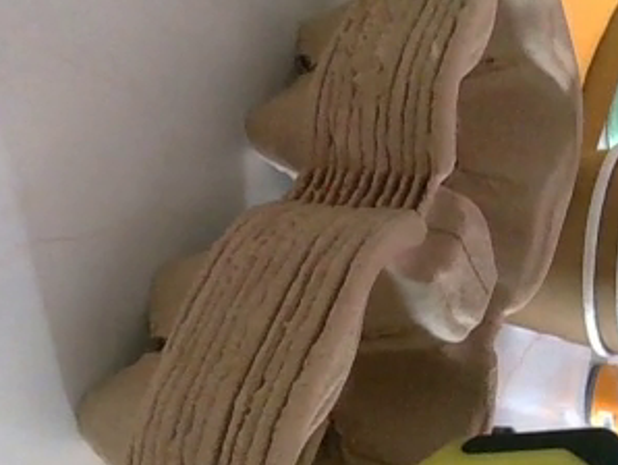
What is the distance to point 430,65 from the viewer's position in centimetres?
20.7

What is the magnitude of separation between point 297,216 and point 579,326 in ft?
0.516

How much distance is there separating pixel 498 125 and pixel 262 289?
0.114 m

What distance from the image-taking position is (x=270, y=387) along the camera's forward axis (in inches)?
7.00

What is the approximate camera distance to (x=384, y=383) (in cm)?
25.3

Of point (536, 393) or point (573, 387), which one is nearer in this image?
point (536, 393)

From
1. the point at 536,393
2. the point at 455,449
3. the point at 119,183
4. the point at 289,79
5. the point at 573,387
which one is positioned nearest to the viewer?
the point at 455,449

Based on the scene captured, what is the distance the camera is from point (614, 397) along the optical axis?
0.620m

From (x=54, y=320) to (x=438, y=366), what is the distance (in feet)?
0.373

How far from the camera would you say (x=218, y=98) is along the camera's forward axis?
26.1cm

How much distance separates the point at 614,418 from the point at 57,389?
50.9 cm

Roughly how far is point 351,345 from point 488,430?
0.290 ft

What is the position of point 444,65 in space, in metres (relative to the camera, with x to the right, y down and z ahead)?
(0.034, -0.042, 0.206)

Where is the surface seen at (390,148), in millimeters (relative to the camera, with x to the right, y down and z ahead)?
(21, -22, 212)

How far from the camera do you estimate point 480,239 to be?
0.767 ft

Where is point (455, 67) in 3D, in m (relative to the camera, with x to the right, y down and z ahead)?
(0.037, -0.042, 0.207)

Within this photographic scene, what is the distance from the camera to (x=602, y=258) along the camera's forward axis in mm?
296

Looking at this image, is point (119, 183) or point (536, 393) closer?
point (119, 183)

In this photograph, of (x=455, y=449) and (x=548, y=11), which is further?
(x=548, y=11)

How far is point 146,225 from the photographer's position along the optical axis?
9.49 inches

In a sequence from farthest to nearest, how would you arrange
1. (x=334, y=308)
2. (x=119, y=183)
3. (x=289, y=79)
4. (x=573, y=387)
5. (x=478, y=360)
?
(x=573, y=387), (x=289, y=79), (x=478, y=360), (x=119, y=183), (x=334, y=308)

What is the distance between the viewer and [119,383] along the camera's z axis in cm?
22.7

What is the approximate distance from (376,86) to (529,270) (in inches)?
3.59
